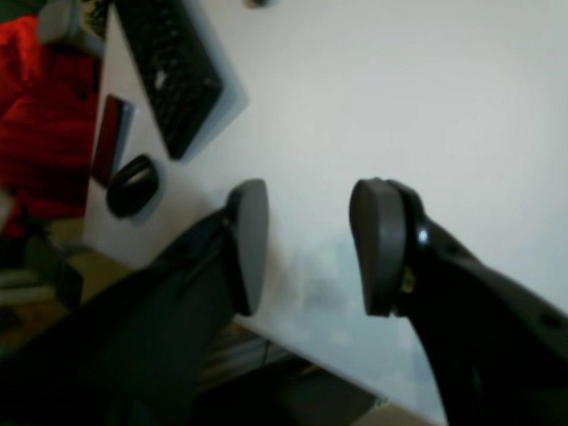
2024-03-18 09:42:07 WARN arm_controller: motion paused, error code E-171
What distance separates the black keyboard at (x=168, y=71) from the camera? ~39.9 centimeters
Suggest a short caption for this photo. A gripper above a mostly empty white desk.
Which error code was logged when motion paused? The logged error code was E-171.
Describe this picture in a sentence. Two dark gripper fingers reach over a white tabletop that has a black keyboard and a black mouse near its left edge, with red fabric beyond it.
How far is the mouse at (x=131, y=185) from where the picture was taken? ~44.5 centimeters
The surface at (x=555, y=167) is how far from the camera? ~17.7 centimeters
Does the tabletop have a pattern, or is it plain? It is plain white, with no clear pattern.
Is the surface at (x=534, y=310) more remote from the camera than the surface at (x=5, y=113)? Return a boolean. false
